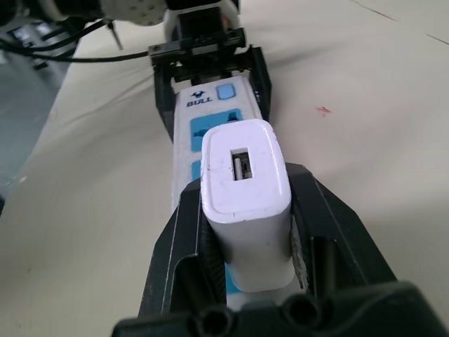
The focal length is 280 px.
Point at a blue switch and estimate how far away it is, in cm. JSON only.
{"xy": [226, 90], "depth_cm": 19.5}
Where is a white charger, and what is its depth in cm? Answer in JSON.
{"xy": [245, 186], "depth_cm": 7.6}
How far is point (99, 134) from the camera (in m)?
0.261
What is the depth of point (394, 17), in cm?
28.9
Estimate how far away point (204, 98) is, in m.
0.195
